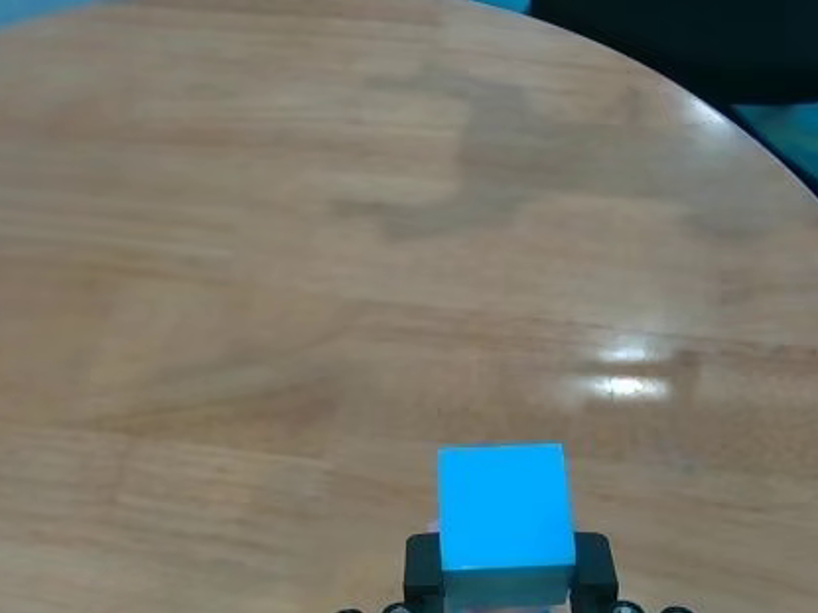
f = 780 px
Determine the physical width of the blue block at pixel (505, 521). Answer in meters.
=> 0.028
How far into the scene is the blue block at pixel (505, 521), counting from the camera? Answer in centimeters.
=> 16.7
